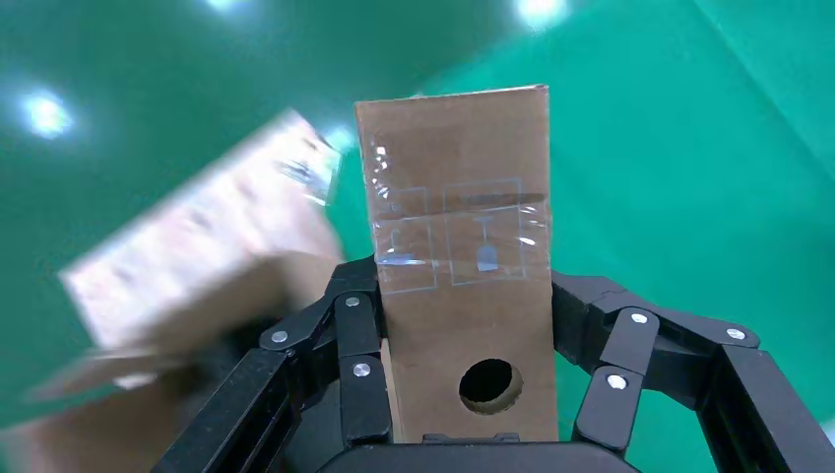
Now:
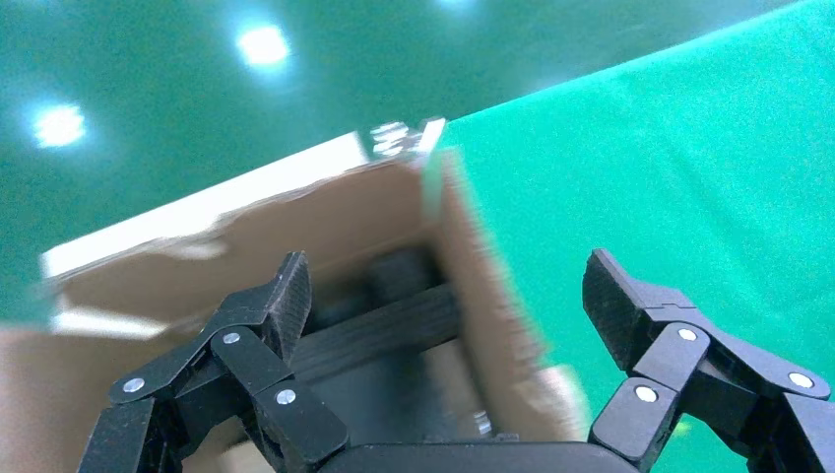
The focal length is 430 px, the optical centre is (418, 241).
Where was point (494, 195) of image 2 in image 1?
[360, 217]
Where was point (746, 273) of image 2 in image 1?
[587, 241]
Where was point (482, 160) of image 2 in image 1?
[344, 186]
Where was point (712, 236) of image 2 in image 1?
[555, 214]
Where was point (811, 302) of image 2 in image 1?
[643, 255]
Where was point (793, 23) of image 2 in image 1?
out of view
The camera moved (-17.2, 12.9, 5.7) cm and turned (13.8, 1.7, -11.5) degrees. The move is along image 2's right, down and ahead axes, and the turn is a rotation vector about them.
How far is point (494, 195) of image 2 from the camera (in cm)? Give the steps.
Match in image 1: (360, 217)
Lens distortion: small
Without the rotation = (360, 217) rotated by (-13.8, -1.7, 11.5) degrees = (342, 308)
Shift in x = 342 - 494 = -152 px
Pixels from centre = 342 - 418 = -76 px
Depth = (focal length * move right - pixels from centre * move ahead) / shift = (430 * (-17.2) - (-76) * 5.7) / (-152) = (-7396 - (-433.2)) / (-152) = -6962.8 / (-152) = 45.8 cm
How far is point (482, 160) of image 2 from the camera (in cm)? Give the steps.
Match in image 1: (344, 186)
Lens distortion: small
Without the rotation = (344, 186) rotated by (-13.8, -1.7, 11.5) degrees = (333, 274)
Shift in x = 333 - 482 = -149 px
Pixels from centre = 333 - 418 = -85 px
Depth = (focal length * move right - pixels from centre * move ahead) / shift = (430 * (-17.2) - (-85) * 5.7) / (-149) = (-7396 - (-484.5)) / (-149) = -6911.5 / (-149) = 46.4 cm
